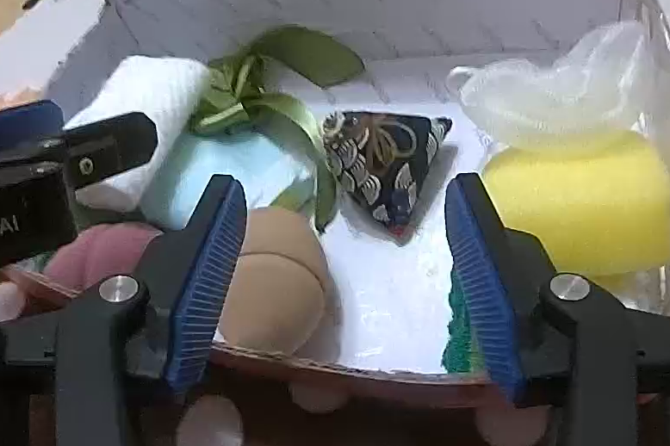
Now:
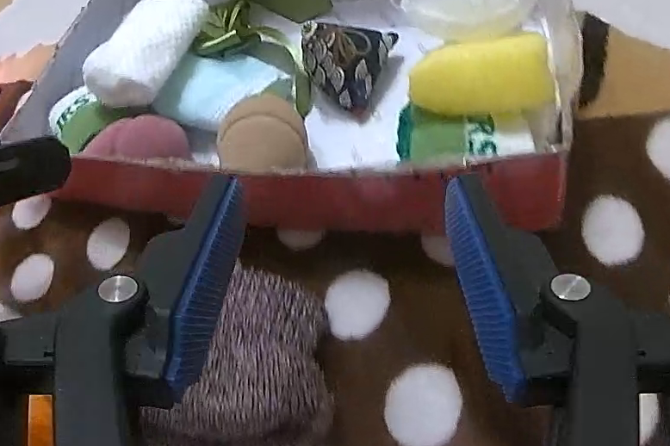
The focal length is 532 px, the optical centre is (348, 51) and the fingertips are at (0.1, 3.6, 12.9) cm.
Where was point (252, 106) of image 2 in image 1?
[258, 233]
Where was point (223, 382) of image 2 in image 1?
out of view
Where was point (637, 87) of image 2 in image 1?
out of view
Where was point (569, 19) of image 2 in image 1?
out of view
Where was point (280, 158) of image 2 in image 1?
[290, 313]
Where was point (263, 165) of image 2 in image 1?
[266, 334]
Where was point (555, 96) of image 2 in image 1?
out of view
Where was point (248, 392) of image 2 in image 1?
out of view
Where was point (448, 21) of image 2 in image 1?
[528, 126]
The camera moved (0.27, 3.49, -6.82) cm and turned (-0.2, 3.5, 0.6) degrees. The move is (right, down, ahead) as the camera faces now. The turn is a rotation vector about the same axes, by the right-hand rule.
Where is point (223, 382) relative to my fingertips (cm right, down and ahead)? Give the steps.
Same point in image 1: out of view, so can't triangulate
Estimated depth ~ 13.3 cm
Right of the camera ~ -3.7 cm
Down from the camera ~ 9.9 cm
From the fingertips = (right, down, depth) - fingertips = (-3.7, 9.9, 13.3) - (0.1, 3.6, 12.9) = (-3.8, 6.3, 0.4) cm
Would the fingertips close on that exact spot? no
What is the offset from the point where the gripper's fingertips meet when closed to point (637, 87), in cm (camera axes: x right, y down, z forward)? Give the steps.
Same point in image 1: out of view, so can't triangulate
Estimated depth ~ 22.8 cm
Right of the camera ~ 13.9 cm
Down from the camera ~ 1.7 cm
From the fingertips = (right, down, depth) - fingertips = (13.9, 1.7, 22.8) - (0.1, 3.6, 12.9) = (13.8, -1.9, 9.9) cm
Would the fingertips close on that exact spot? no
